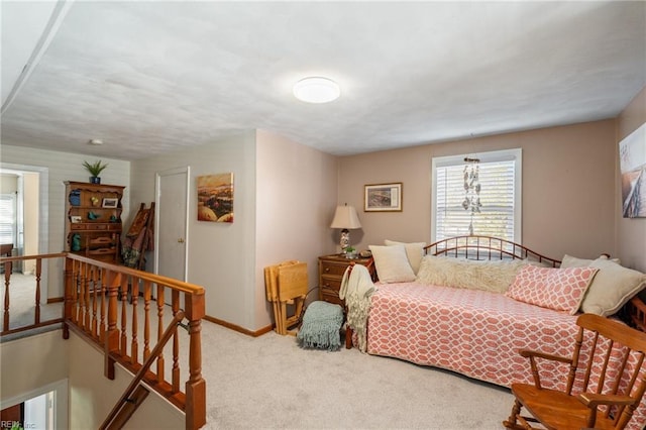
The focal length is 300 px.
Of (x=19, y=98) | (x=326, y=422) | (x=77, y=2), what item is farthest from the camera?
(x=19, y=98)

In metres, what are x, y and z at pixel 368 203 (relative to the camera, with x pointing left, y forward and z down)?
(-0.69, 4.52, -0.18)

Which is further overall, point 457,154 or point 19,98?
point 457,154

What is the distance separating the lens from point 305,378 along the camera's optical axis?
2508mm

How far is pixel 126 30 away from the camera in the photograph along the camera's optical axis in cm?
157

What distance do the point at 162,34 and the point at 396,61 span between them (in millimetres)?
1346

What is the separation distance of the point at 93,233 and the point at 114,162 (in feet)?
4.08

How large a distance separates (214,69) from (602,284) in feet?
10.7

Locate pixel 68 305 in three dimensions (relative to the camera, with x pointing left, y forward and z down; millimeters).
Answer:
(2786, 3266, 988)

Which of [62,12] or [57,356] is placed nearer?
[62,12]

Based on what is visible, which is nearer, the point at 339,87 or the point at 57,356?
the point at 339,87

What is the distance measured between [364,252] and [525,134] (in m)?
2.34

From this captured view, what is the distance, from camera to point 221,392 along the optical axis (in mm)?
2303

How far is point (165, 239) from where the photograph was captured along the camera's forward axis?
4535mm

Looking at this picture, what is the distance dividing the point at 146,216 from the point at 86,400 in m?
2.55

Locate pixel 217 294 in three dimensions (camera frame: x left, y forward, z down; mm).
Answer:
(1323, 3748, 994)

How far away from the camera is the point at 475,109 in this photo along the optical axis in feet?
8.92

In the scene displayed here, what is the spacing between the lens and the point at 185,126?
3.25 meters

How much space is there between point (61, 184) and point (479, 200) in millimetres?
5903

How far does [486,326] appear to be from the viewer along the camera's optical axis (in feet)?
7.85

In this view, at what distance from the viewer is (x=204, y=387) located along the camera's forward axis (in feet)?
6.03

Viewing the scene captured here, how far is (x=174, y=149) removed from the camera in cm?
438

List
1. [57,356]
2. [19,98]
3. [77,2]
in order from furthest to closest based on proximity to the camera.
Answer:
[57,356], [19,98], [77,2]
